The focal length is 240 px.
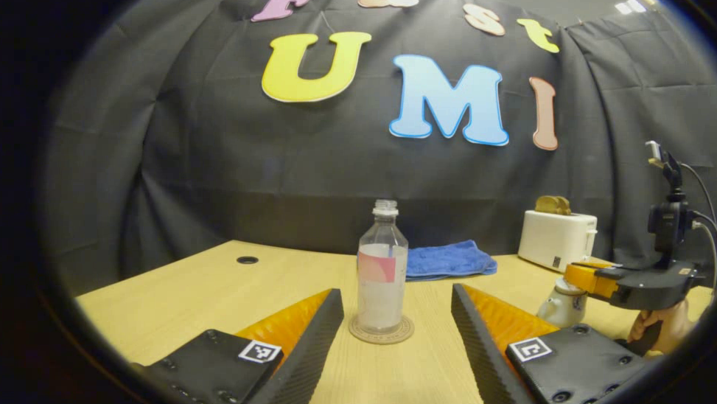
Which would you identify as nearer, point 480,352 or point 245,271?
point 480,352

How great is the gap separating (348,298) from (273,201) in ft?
1.34

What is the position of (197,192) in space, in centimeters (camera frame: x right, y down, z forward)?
(-56.0, -2.6, 67.5)

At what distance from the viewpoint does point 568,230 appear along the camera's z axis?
41.1 centimetres

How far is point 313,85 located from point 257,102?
0.19 meters

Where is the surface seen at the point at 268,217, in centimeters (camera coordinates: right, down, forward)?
(-27.9, 5.7, 68.8)

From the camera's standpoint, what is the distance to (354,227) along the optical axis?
0.68 meters

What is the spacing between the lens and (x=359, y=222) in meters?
0.68

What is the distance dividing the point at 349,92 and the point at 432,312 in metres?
0.69

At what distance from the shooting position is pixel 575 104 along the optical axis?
23.50 inches

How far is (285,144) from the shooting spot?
66.2 cm

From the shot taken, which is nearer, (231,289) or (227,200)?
(231,289)

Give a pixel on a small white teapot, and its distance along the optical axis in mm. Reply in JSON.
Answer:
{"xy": [560, 304], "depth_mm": 219}

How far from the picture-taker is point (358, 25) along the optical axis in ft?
2.07

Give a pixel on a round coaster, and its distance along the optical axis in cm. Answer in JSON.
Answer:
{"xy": [382, 331], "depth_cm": 29.5}

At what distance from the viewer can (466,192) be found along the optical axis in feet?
2.14

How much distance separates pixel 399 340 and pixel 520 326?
25.6 cm

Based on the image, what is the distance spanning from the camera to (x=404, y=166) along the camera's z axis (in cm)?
65.6

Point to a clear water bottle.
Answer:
(382,266)

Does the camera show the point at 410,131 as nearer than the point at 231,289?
No
